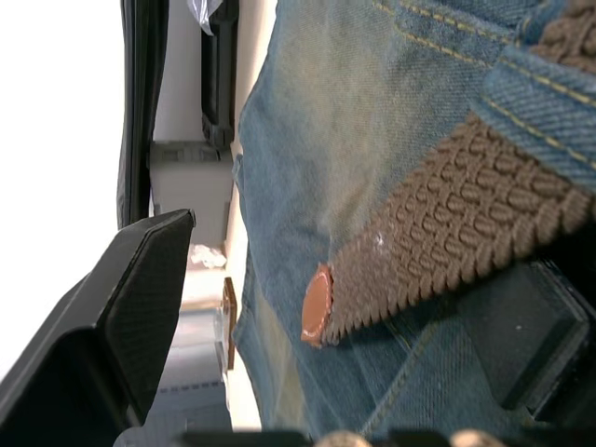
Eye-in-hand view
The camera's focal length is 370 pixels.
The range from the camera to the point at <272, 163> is 0.234 m.
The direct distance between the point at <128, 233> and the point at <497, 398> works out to 0.083 m.
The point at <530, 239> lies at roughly 0.061 m from the camera.
